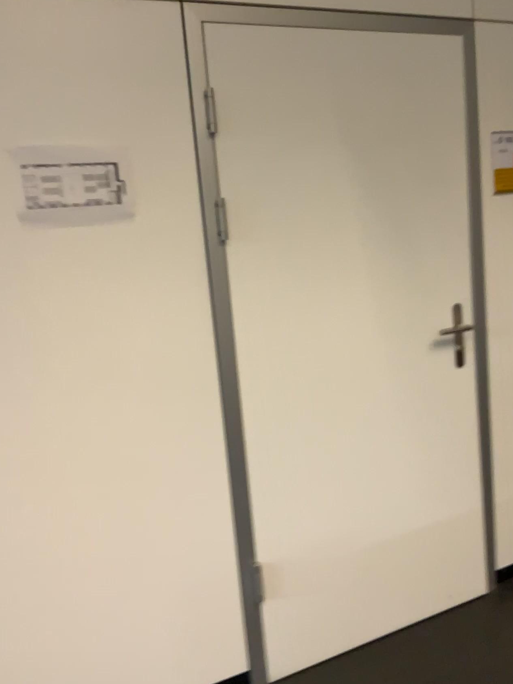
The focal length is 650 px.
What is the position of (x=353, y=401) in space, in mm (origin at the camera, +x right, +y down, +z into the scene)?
(324, 199, 2186)

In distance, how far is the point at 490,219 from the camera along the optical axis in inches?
92.4

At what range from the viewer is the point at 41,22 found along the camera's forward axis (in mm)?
1631

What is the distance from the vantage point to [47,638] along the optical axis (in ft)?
5.97

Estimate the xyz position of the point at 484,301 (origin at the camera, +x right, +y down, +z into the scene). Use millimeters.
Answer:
(831, -148, 2381)

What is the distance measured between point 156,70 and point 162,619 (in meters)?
1.58

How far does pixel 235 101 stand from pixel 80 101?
0.44m

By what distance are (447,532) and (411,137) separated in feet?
4.68

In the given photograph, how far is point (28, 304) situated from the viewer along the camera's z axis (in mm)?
1702

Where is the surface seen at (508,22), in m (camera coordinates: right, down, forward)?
(0.89, -1.13, 2.29)

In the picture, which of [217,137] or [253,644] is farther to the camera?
[253,644]

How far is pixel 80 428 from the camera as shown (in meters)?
1.80

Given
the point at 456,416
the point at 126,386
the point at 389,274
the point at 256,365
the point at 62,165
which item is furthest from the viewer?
the point at 456,416

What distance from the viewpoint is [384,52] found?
2076 millimetres

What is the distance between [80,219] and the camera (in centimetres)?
173

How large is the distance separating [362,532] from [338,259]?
940 millimetres

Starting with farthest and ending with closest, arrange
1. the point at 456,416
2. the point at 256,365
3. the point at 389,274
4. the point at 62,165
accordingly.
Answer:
the point at 456,416
the point at 389,274
the point at 256,365
the point at 62,165

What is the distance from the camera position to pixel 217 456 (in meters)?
1.98

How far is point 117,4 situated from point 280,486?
1.47 m

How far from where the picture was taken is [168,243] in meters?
1.84

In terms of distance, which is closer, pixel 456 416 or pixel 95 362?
pixel 95 362

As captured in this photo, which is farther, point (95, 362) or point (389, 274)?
point (389, 274)

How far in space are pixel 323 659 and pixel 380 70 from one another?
6.42 ft
